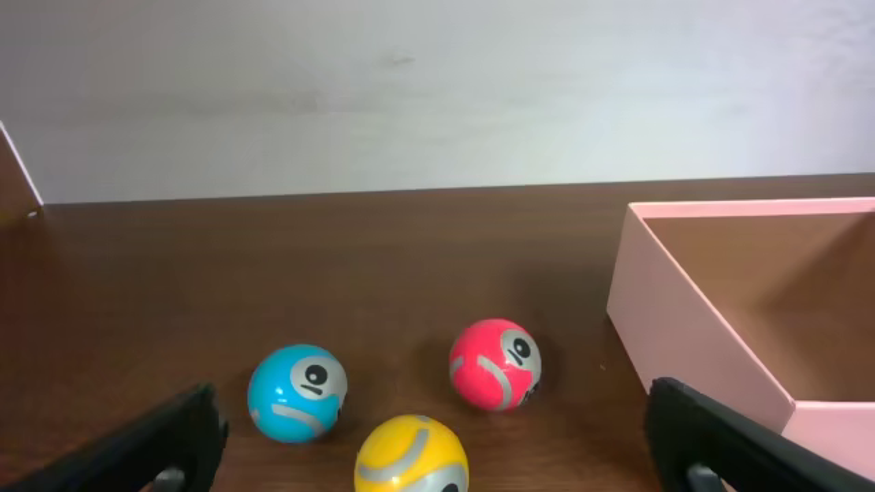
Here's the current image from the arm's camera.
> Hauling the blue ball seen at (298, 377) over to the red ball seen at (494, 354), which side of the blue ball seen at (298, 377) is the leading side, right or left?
right
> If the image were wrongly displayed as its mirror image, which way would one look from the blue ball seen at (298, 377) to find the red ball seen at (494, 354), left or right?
left
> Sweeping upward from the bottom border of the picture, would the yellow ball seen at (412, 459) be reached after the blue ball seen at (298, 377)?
no
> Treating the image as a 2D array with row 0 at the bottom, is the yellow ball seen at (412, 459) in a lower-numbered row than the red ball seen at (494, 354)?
yes
